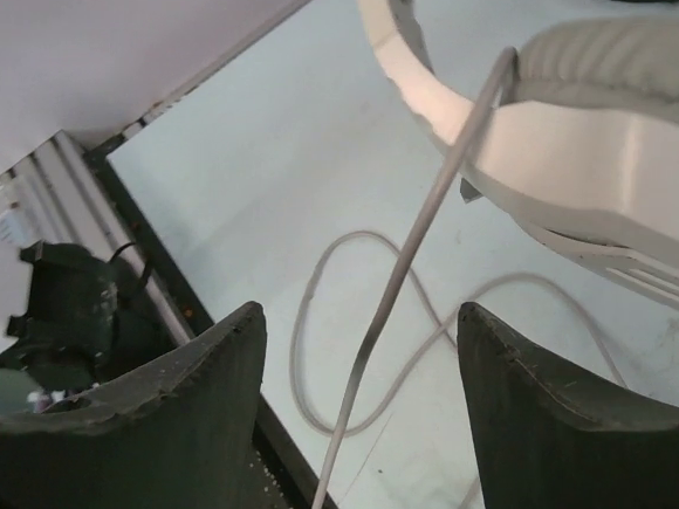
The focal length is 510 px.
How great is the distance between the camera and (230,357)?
10.9 centimetres

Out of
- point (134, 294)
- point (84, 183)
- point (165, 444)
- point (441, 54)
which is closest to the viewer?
point (165, 444)

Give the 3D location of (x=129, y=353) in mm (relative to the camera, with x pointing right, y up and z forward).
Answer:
(-164, -78, 400)

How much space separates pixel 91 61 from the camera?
56.6 centimetres

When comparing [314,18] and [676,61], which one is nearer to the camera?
[676,61]

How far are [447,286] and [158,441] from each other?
0.349 m

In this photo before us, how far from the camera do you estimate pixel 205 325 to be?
45.0 centimetres

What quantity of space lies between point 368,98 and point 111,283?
0.293 m

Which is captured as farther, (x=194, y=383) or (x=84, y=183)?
(x=84, y=183)

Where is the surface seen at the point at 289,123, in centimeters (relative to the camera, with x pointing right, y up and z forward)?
(-5.0, 13.4, 51.7)

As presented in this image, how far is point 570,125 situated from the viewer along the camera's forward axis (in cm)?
10.9

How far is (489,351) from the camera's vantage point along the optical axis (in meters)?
0.107

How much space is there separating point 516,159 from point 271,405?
0.333m

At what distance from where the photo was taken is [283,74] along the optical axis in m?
0.547

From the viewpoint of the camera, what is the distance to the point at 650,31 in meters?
0.100

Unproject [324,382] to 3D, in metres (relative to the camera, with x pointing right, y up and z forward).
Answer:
(-0.011, -0.101, 0.400)

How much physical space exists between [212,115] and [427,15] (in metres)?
0.253

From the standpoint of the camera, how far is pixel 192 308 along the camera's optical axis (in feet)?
1.513

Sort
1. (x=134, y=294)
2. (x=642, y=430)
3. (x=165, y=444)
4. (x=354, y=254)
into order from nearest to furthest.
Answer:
(x=642, y=430)
(x=165, y=444)
(x=354, y=254)
(x=134, y=294)

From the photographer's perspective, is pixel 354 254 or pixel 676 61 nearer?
pixel 676 61

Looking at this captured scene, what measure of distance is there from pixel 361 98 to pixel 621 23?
415 millimetres

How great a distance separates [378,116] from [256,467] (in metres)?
0.331

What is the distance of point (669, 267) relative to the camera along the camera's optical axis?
107 mm
